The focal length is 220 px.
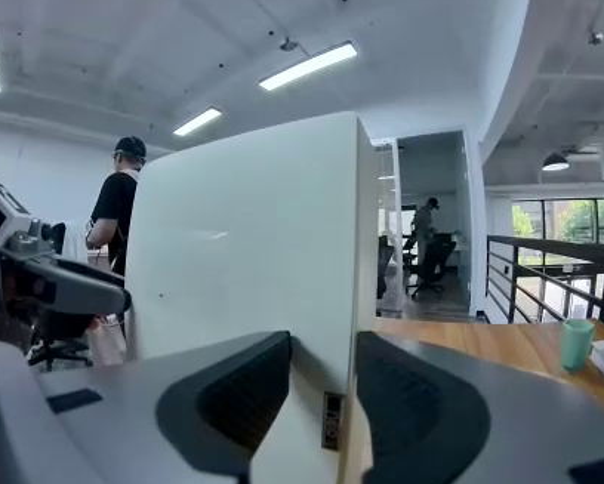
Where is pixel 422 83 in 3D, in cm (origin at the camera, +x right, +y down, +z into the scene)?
(158.8, -212.2, 229.7)

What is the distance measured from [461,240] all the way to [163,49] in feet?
17.480

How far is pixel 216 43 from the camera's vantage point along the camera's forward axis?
92.65 inches

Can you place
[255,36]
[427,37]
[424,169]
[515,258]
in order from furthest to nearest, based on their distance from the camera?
1. [424,169]
2. [255,36]
3. [427,37]
4. [515,258]

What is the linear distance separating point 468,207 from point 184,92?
5014mm

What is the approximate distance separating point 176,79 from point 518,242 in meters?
5.127

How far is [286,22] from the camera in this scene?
2004mm

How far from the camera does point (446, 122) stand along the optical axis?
222.2 centimetres

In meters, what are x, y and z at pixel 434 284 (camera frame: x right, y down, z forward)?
(2.243, 0.769, 3.399)

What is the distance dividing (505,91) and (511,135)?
3.790m

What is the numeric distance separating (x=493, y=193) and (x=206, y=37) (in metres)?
6.184

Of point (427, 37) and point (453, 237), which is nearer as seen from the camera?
point (427, 37)

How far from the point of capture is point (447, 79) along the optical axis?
6.891 feet

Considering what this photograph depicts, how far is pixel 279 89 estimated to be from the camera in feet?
10.672

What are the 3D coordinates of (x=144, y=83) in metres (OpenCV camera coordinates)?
(-2.883, -2.720, 2.999)

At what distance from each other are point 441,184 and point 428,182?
0.307 meters

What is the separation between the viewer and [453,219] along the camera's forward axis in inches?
168.95

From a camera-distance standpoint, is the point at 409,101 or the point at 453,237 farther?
the point at 453,237

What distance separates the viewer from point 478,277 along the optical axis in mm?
2172

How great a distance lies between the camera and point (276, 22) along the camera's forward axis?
2.003 meters

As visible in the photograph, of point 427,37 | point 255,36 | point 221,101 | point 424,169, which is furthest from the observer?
point 424,169

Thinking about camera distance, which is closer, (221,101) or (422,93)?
(422,93)

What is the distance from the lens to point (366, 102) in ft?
9.122
